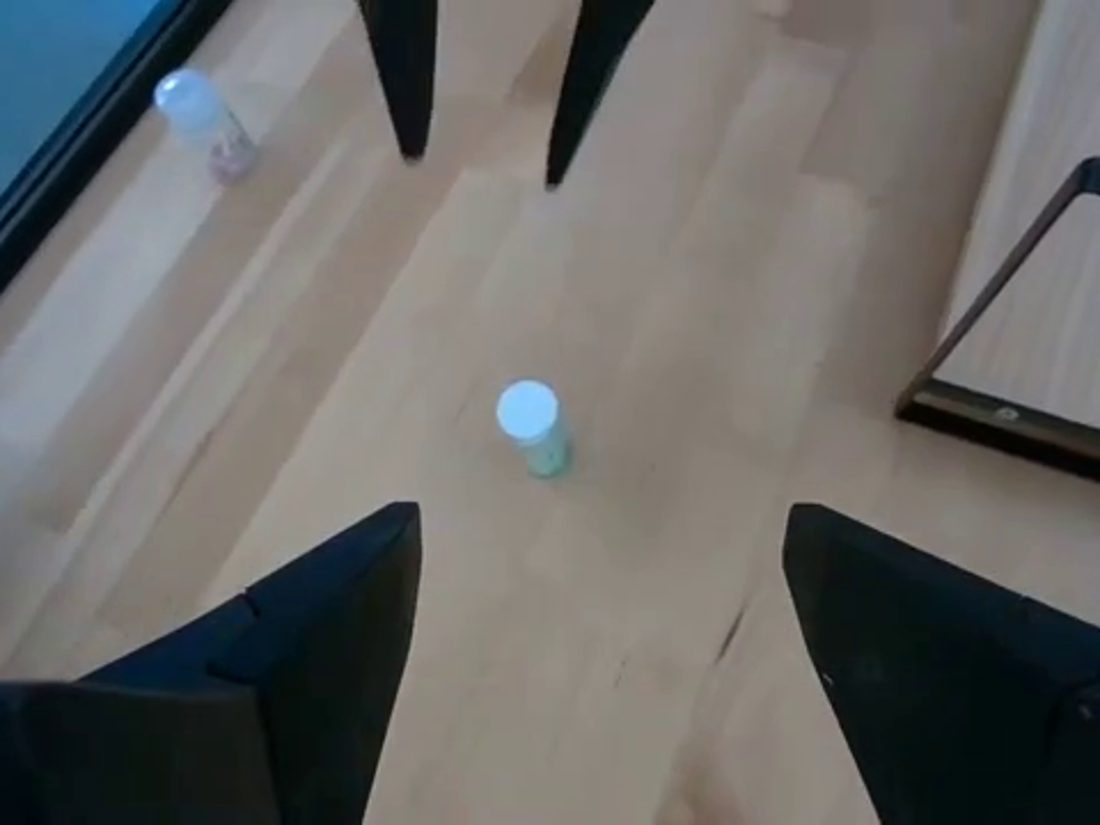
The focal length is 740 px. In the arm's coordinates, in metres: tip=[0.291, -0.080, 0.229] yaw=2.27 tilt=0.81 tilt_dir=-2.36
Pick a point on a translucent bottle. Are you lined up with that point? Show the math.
Translucent bottle: at (209, 129)
Going straight down, the gripper lands at: (606, 706)
Error right in the picture ≈ -0.225 m
Error up in the picture ≈ 0.323 m
Picture right, in the arm's axes = (cos(yaw), sin(yaw)) = (cos(2.27), sin(2.27)) = (-0.644, 0.765)
Picture up, in the arm's axes = (-sin(yaw), cos(yaw)) = (-0.765, -0.644)
Move = error right * picture right + error up * picture up = -0.225 * (-0.644, 0.765) + 0.323 * (-0.765, -0.644) = (-0.102, -0.380) m
New position = tip + move = (0.291, -0.080) + (-0.102, -0.380) = (0.189, -0.460) m
Length of the move = sqrt((-0.102)^2 + (-0.380)^2) = 0.393 m
Lined up (within 0.02 m)? 0.393 >= 0.02, so no
